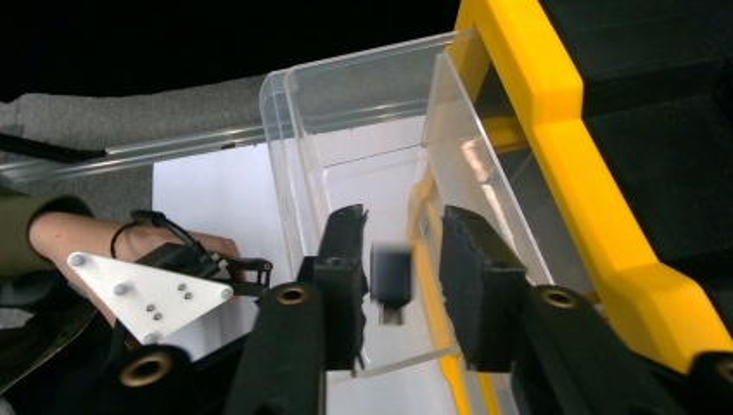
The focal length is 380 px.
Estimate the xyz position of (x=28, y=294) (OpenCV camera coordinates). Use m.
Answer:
(-0.341, 0.089, 0.378)

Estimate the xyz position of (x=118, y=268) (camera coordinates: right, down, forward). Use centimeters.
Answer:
(-15.2, 3.8, 22.9)

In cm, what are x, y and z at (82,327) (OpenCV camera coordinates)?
(-35.1, 14.9, 46.1)

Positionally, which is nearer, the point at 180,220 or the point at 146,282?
the point at 146,282

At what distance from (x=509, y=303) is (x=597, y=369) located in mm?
20

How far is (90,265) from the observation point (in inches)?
8.82

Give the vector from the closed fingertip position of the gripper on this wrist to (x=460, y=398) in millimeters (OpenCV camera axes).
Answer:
(80, 172, 236)

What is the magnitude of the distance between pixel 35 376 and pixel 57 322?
2.73 inches

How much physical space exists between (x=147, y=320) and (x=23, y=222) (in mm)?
183

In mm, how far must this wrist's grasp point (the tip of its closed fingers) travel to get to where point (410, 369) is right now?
311

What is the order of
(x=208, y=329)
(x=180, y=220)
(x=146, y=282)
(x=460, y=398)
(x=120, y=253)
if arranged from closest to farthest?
(x=146, y=282), (x=120, y=253), (x=460, y=398), (x=208, y=329), (x=180, y=220)

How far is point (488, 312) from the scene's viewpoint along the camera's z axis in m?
0.07

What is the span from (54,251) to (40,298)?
0.385 ft

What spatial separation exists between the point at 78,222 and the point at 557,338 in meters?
0.38

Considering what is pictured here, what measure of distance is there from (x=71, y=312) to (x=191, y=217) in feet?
0.70

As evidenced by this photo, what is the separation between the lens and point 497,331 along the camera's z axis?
6.8 centimetres

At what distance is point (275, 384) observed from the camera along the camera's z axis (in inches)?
1.94

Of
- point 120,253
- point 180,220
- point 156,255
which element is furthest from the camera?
point 180,220

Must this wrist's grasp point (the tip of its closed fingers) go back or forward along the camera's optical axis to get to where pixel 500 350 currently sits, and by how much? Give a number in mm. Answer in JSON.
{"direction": "back", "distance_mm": 43}

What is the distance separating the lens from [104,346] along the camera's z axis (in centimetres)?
45.4

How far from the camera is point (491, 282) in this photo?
6.7 centimetres

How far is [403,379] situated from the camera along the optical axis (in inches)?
14.72

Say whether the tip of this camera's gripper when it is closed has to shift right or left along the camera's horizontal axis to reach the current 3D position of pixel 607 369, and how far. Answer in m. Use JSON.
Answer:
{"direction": "right", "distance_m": 0.022}

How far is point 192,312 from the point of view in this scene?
0.809 feet

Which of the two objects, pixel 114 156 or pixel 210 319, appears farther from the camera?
pixel 114 156

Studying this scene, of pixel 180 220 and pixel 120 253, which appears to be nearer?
pixel 120 253

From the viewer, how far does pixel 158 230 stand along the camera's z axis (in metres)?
0.31
